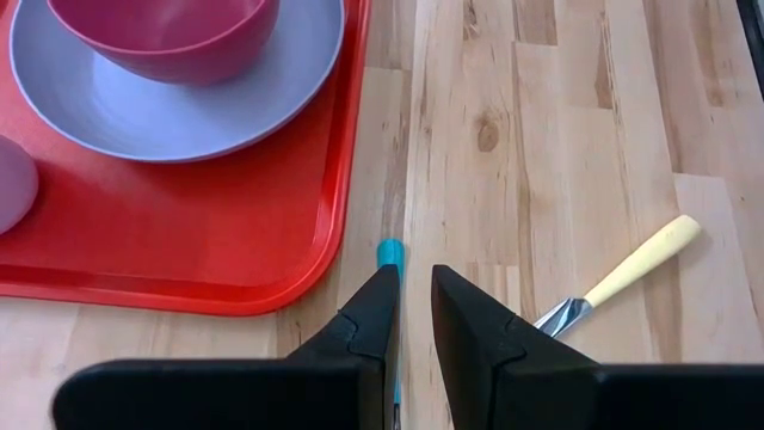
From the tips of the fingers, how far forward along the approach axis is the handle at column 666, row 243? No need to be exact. 16 centimeters
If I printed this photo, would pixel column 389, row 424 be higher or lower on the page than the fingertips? lower
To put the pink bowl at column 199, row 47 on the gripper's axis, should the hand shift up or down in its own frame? up
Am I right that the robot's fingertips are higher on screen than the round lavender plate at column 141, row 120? nope
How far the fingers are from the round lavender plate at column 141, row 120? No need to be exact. 30 centimeters
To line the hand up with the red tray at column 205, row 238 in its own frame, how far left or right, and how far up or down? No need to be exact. 14 centimeters left and 5 centimeters down
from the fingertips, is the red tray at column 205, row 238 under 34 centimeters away yep
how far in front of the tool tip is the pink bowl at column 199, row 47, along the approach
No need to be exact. 16 centimeters
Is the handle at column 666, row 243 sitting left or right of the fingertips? right
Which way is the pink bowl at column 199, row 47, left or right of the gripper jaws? left
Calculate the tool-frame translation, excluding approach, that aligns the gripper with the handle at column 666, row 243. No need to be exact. 20 centimeters right and 6 centimeters down
